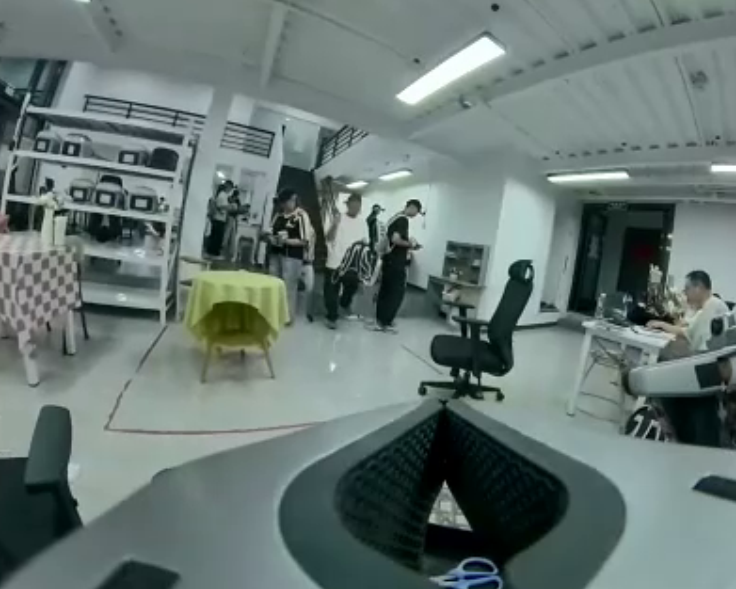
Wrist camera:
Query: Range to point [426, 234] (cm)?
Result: 488.4 cm
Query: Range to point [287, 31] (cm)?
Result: 201.9 cm
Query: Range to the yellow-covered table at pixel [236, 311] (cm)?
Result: 228.1 cm
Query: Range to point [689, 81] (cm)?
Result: 91.7 cm
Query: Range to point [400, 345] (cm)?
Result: 316.2 cm
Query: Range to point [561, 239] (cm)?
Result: 412.0 cm
